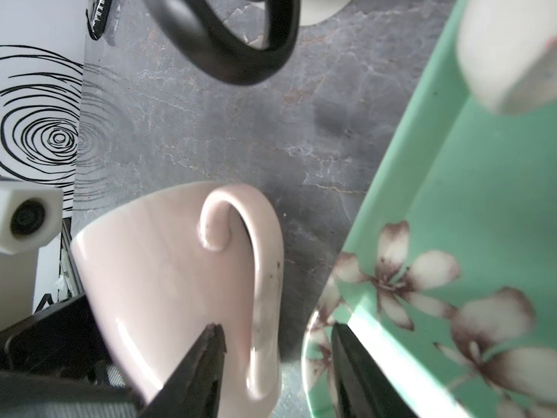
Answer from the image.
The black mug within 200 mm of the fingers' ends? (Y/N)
Y
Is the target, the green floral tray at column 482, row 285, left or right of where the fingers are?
right
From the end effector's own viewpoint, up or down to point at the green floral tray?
up
